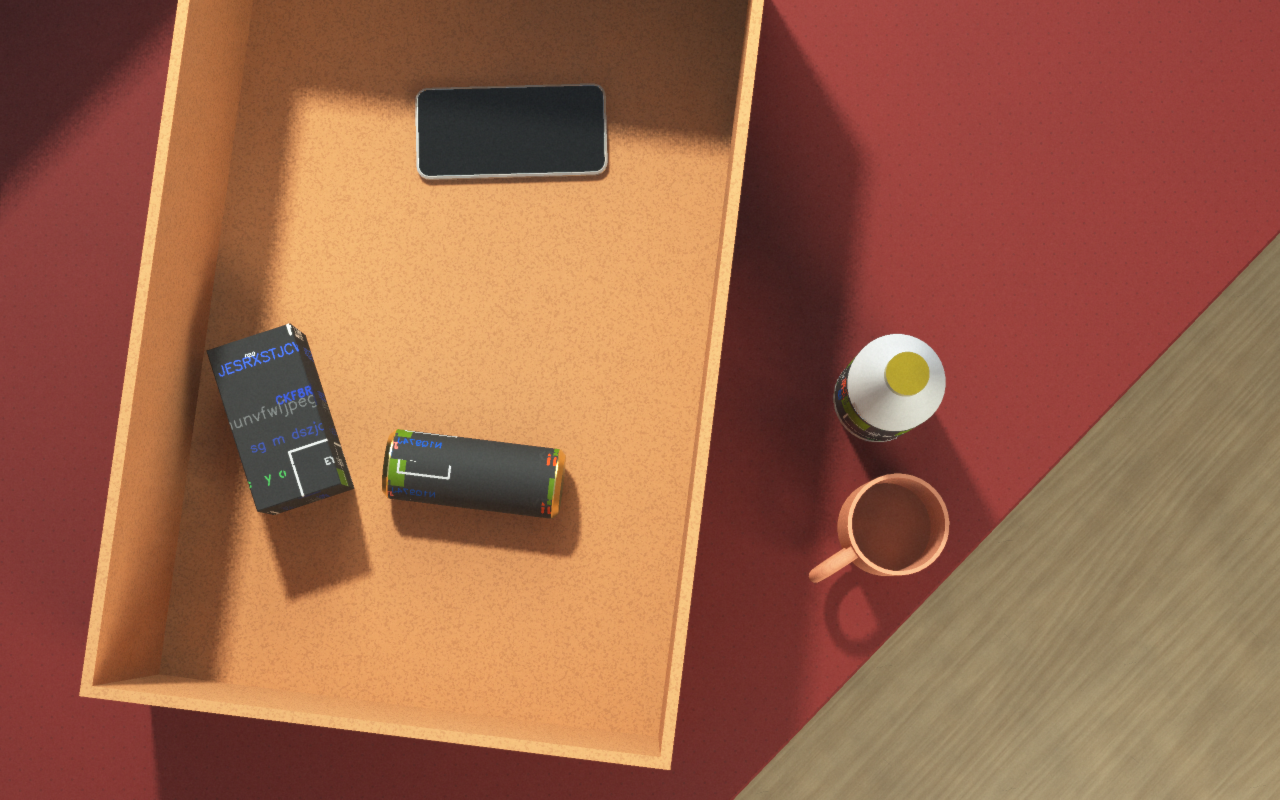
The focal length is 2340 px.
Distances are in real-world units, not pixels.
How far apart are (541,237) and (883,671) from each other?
0.967m

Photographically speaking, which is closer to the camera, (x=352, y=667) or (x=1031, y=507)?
(x=352, y=667)

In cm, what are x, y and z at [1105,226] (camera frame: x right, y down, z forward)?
(36.2, -13.5, 181.7)

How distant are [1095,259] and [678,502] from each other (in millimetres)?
375

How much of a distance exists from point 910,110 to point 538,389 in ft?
1.190

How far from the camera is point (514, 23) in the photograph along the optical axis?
1828 millimetres

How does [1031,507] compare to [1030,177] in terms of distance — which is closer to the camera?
[1030,177]

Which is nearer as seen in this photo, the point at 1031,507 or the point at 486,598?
the point at 486,598

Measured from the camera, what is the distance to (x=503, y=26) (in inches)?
71.94

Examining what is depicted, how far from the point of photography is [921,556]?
5.846ft

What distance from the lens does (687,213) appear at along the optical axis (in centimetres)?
181.5

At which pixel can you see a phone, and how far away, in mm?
(511, 131), 1812 mm

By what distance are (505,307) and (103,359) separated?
1.030 ft

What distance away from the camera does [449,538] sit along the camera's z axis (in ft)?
5.889

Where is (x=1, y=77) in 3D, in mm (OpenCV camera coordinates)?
(-499, -252, 1828)

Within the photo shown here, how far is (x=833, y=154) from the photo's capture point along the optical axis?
1822 mm

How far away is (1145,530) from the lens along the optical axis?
8.595 feet

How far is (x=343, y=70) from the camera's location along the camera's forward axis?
5.987ft

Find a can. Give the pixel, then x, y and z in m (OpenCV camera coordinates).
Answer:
(473, 473), at (-0.124, 0.055, 1.746)
